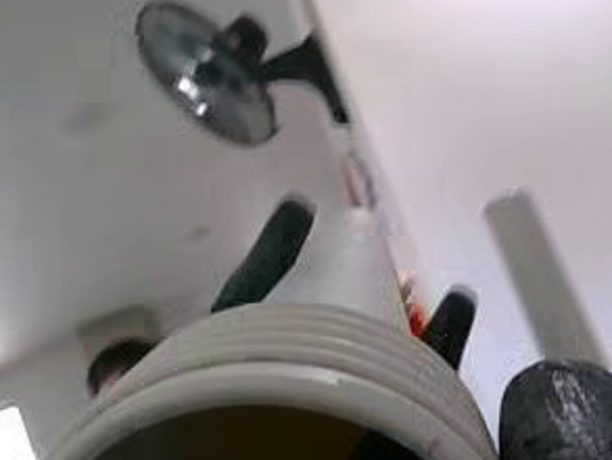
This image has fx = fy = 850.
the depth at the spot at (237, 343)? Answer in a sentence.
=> That's 74 millimeters.
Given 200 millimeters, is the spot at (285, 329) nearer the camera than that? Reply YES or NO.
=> YES.
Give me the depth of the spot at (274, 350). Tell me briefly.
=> About 71 millimeters from the camera.
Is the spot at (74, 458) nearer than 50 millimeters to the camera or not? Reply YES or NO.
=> NO.
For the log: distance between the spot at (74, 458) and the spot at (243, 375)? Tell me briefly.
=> Approximately 16 millimeters.
